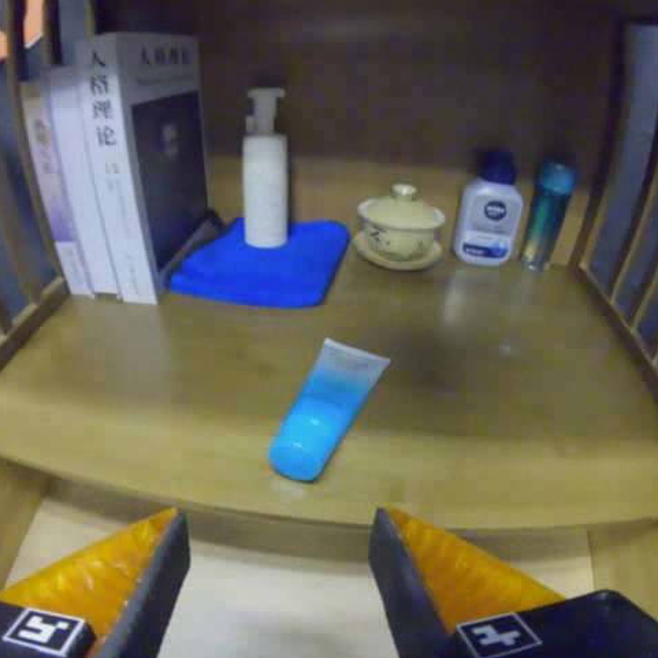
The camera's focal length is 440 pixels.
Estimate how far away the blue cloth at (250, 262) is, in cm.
39.7
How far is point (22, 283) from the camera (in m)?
0.320
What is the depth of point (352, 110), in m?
0.365
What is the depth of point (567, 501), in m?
0.199
